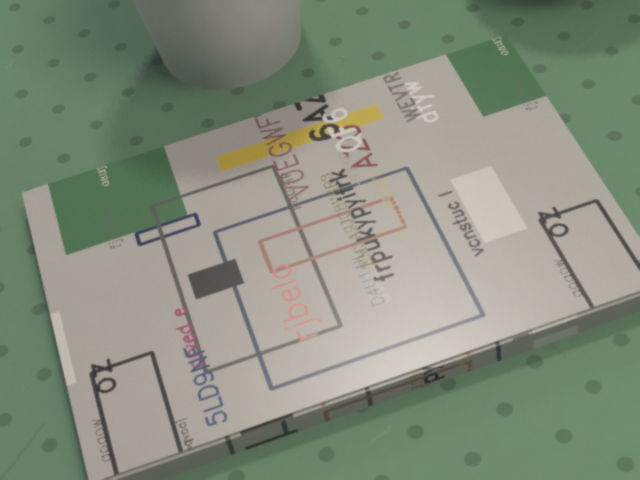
Pick the nearer of the spot at pixel (466,278) and the spot at pixel (338,63).
Answer:
spot at pixel (466,278)
Pick the nearer of the spot at pixel (262,401) and the spot at pixel (434,84).
Answer:
spot at pixel (262,401)
what is distance of the spot at pixel (199,149) to the camera
Answer in centimetres.
Answer:
47.1
How far does the spot at pixel (159,179) lie from the point of view of this shot? Answer in centimetres.
Answer:
46.4
How much distance separates the camera from the spot at pixel (472,85)? Answer in centimetres.
Answer:
47.2
what is distance between the spot at pixel (338,63) and the spot at pixel (434,84)
Answer in centimetres.
Answer:
4.6
